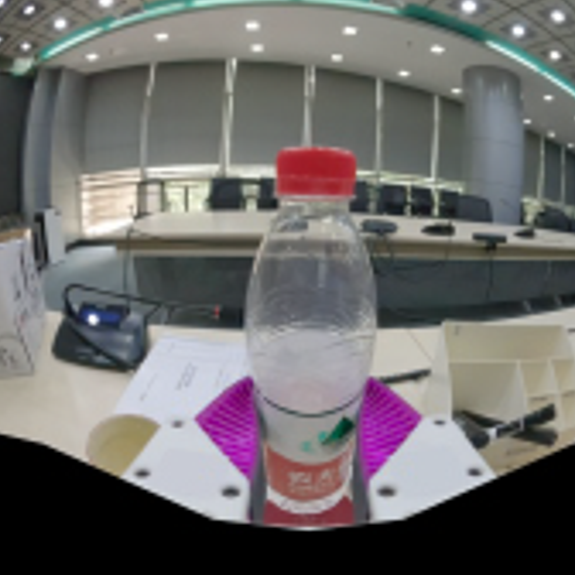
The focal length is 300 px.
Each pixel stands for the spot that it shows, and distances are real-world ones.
A straight line from the point at (138, 224) to the point at (371, 18) would be 10.6 ft long.
The distance from the camera to the point at (398, 35) is 8.2 ft.
Taking depth into account, the point at (220, 186) and the point at (398, 35) are 11.0 ft apart.
When the point at (220, 186) and the point at (419, 148) are compared by distance to the camera, the closer is the point at (220, 186).
